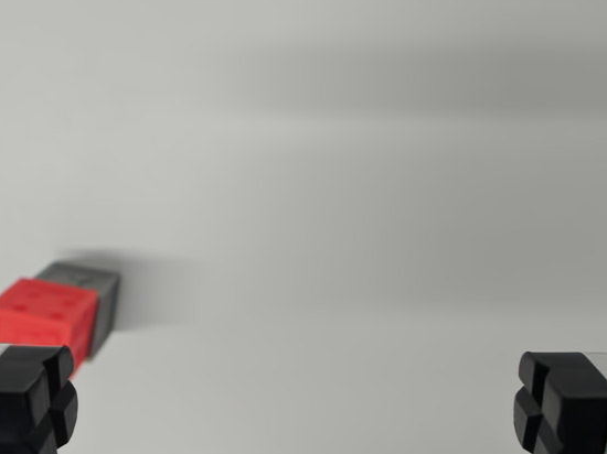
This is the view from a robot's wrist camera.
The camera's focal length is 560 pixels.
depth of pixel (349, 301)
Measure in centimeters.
47.2 cm
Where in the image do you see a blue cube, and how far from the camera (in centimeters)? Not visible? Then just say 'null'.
null
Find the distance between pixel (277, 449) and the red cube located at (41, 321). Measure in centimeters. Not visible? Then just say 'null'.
24.5 cm
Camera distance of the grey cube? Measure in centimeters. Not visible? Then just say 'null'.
43.2 cm
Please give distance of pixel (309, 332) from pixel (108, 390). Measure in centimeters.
17.8 cm
